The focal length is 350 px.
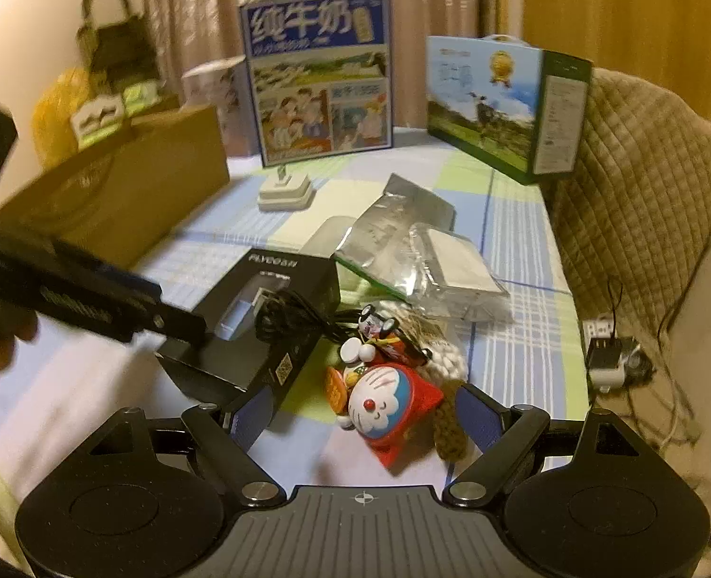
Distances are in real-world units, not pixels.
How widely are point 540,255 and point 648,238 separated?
1.547ft

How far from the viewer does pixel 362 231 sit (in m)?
0.279

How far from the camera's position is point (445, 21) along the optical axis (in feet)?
3.613

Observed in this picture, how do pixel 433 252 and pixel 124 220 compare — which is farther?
pixel 124 220

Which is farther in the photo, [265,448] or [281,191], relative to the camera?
[281,191]

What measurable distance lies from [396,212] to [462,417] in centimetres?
21.0

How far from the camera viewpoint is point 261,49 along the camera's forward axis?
0.421m

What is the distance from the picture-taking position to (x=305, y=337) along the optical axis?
22.1cm

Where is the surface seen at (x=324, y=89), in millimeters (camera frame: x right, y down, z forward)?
(-49, -309, 487)

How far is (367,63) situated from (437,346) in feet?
1.531

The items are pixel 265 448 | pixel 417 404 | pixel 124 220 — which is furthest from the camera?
pixel 124 220

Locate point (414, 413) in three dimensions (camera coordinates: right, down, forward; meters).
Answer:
(0.030, 0.063, 0.169)

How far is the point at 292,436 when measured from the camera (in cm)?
20.2

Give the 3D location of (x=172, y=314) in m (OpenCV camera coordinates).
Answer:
(-0.096, 0.012, 0.168)

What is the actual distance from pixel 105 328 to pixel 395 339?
0.495 feet

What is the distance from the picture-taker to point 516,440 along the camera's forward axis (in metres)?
0.071

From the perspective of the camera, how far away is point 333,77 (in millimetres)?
477

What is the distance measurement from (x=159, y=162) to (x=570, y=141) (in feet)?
1.876

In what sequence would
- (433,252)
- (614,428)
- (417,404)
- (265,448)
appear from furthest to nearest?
(433,252) → (265,448) → (417,404) → (614,428)

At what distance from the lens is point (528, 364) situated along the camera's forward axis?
23.1 cm

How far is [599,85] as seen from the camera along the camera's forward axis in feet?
1.432

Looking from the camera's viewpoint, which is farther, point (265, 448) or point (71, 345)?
point (71, 345)

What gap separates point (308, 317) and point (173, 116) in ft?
1.533
